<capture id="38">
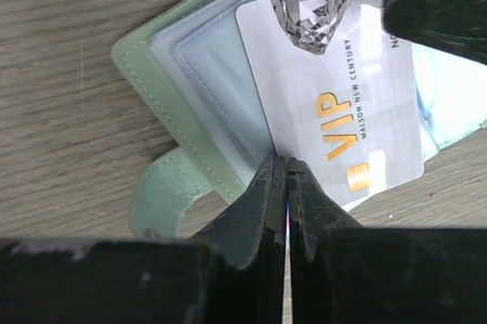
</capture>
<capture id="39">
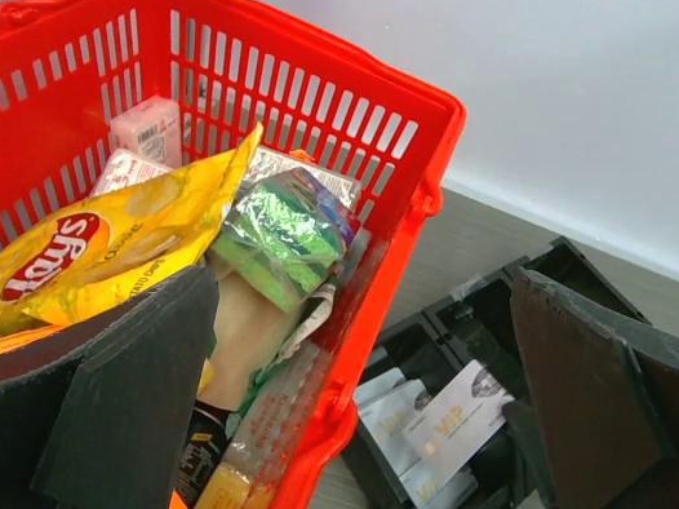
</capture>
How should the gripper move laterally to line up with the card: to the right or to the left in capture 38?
right
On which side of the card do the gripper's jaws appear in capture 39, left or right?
left
